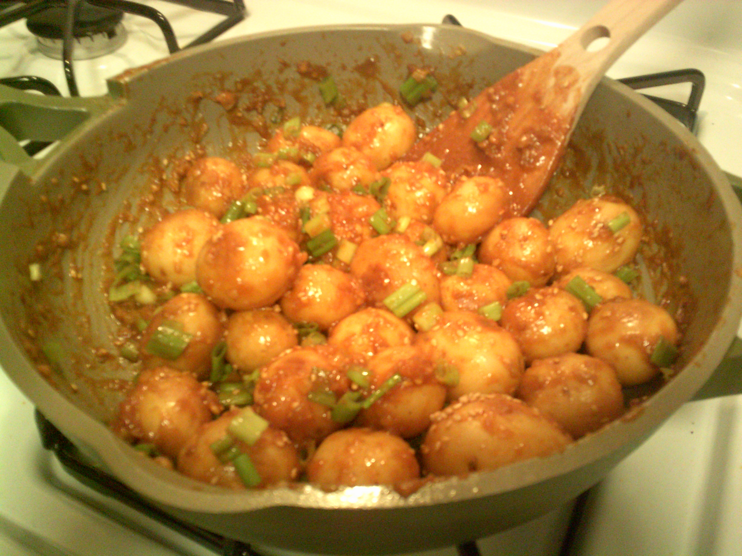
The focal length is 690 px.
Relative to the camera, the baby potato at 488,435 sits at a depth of 9 in.
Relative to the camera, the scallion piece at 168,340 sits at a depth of 11 in.
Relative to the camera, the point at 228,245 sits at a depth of 11 in.
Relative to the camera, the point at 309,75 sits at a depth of 14 in.
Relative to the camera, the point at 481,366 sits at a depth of 10 in.
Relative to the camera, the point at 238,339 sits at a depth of 11 in.
